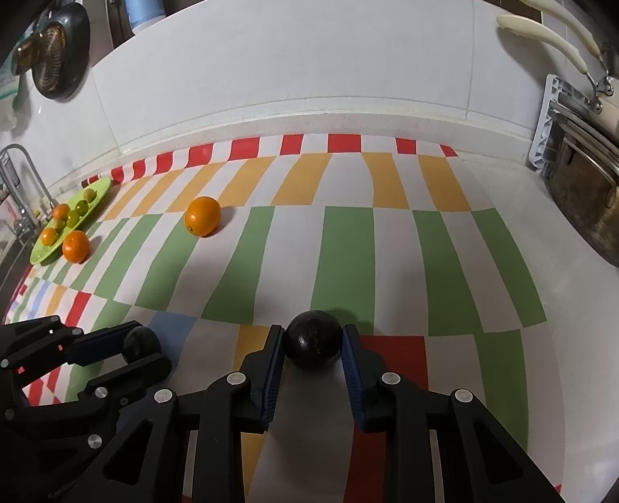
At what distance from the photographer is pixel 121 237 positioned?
0.733 ft

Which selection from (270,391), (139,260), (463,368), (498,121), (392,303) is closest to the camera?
(270,391)

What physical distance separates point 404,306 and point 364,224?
0.076m

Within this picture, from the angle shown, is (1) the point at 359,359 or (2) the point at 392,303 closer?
(1) the point at 359,359

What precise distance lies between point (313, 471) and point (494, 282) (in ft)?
0.521

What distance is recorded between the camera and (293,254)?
0.175 meters

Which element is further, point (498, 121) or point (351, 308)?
point (498, 121)

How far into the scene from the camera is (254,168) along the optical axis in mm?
277

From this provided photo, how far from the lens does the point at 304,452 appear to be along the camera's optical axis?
0.285 feet

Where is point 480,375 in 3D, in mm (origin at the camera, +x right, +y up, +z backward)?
(93, -66, -98)

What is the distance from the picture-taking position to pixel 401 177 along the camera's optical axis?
23.3 cm

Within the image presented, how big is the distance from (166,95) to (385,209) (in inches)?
14.05

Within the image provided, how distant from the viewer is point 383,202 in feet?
0.681

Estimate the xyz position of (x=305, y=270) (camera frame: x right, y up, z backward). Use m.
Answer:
(-0.003, -0.012, -0.164)

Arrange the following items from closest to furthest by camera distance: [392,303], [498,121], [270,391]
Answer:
[270,391]
[392,303]
[498,121]

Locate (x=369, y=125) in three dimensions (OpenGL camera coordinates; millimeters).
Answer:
(76, 163, -285)

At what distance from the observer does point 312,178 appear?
0.245 m

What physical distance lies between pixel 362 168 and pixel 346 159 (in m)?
0.027

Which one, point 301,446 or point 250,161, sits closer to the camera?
point 301,446

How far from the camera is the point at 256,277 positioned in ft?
0.538

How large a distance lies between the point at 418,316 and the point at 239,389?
0.348 ft

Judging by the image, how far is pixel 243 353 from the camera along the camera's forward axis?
127 mm

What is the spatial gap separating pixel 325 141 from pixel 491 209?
208mm
